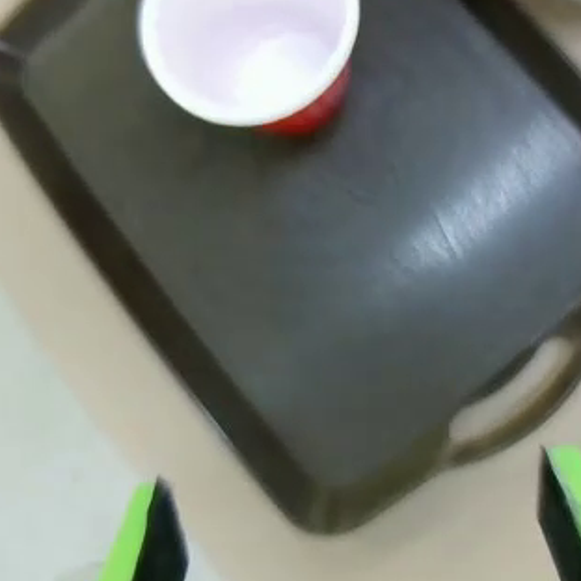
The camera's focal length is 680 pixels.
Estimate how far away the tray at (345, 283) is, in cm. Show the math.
Actual size ~ 28.8 cm
Edge pixels: (132, 316), (511, 0)
Apparent size = sqrt((511 - 132)**2 + (316 - 0)**2) = 493 px
Depth = focal length * actual size / apparent size = 680 * 28.8 / 493 = 39.7 cm
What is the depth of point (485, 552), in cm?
37.2
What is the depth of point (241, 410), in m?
0.376
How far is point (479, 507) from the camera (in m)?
0.372
